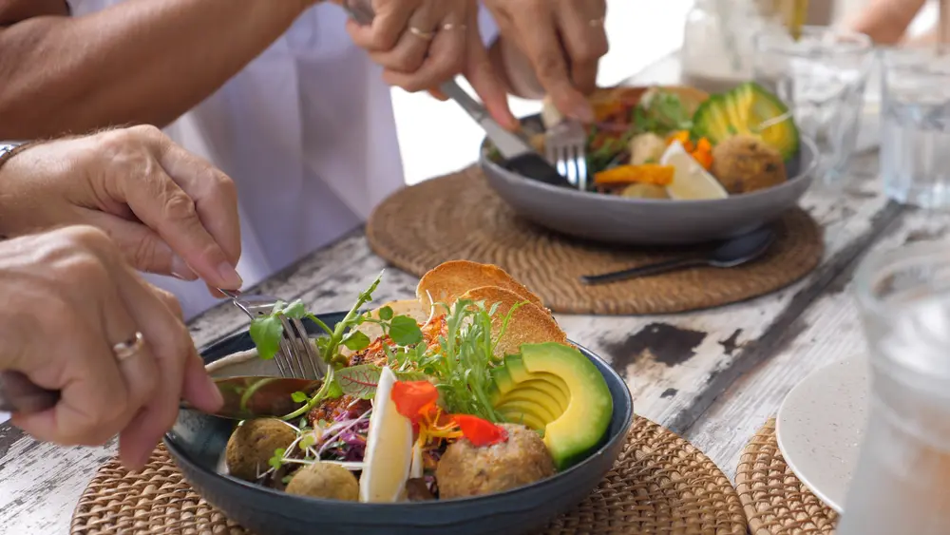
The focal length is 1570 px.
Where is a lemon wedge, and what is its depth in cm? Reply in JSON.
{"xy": [386, 448], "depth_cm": 81.0}
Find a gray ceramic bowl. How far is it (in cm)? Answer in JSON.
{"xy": [651, 211], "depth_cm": 114.1}
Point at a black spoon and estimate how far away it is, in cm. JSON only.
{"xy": [713, 259], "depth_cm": 116.6}
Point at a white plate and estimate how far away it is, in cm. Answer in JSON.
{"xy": [825, 428], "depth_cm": 88.5}
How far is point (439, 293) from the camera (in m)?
0.962
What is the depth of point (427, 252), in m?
1.195
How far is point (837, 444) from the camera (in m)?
0.874
